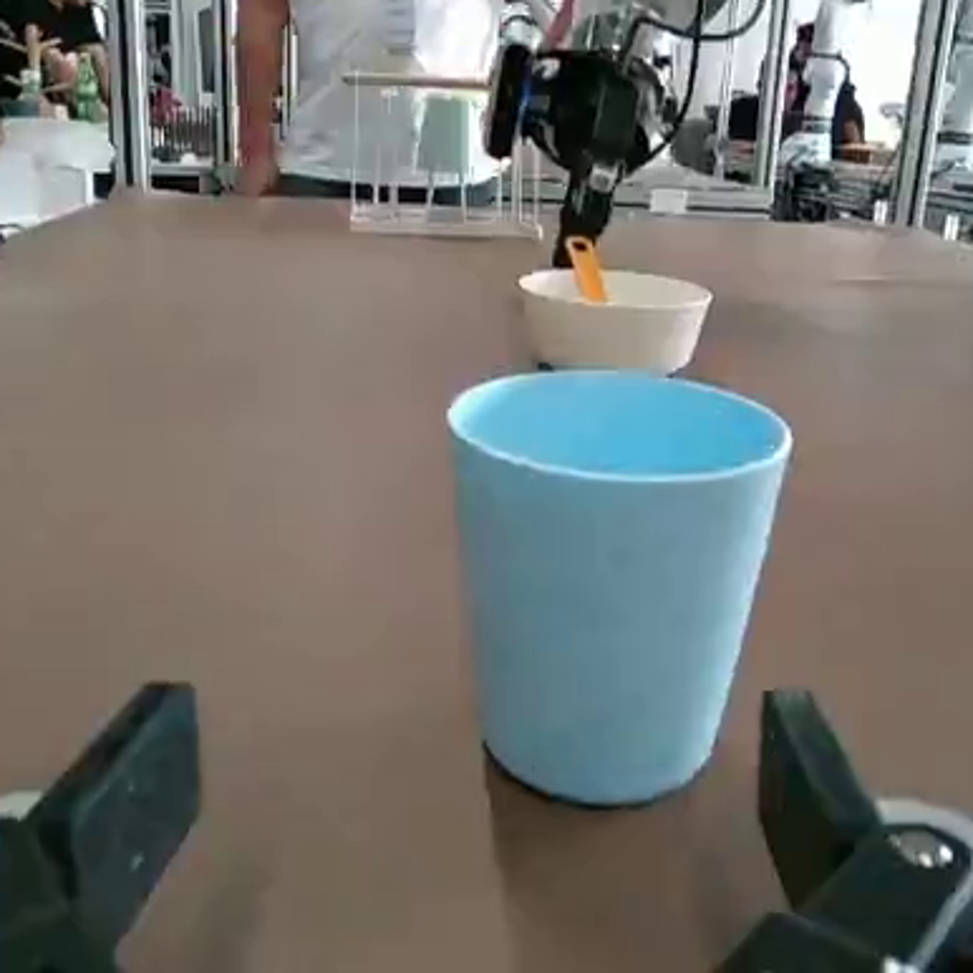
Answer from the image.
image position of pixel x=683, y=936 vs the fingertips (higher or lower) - lower
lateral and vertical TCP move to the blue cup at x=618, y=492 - 2.3 centimeters right; 2.6 centimeters up
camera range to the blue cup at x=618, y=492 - 18.4 centimeters
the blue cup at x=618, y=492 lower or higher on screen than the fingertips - higher
